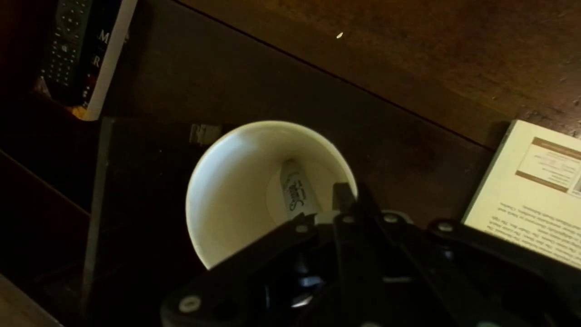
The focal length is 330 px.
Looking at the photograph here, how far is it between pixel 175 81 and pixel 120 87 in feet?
0.318

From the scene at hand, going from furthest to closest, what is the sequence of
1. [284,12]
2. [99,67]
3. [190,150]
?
[99,67] > [284,12] > [190,150]

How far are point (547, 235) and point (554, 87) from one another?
0.150 metres

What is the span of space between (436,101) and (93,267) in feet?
1.182

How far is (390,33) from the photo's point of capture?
1.243 feet

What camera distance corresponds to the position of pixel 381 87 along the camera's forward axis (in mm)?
386

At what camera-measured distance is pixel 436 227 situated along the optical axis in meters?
0.122

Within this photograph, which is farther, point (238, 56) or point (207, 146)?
point (238, 56)

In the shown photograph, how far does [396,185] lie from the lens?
39.2 cm

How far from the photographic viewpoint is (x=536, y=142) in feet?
1.084

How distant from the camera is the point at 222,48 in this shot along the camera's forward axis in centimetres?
44.1

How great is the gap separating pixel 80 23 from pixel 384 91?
0.400 metres

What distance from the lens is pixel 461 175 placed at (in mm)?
370

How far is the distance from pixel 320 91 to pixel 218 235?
0.269m

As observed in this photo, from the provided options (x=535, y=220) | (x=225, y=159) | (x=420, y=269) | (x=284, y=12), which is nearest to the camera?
(x=420, y=269)

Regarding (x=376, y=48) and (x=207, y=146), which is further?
(x=376, y=48)

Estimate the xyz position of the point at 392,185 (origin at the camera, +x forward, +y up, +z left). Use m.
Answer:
(0.393, -0.023, -0.118)

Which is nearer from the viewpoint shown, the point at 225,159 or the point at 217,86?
the point at 225,159

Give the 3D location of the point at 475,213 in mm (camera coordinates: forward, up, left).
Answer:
(354, -50, -194)

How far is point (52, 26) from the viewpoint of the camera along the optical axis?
1.476ft

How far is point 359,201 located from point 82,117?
48.3 centimetres

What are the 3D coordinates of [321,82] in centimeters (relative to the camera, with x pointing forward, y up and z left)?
(40.6, 10.2, -3.5)

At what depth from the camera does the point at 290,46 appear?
0.413 metres
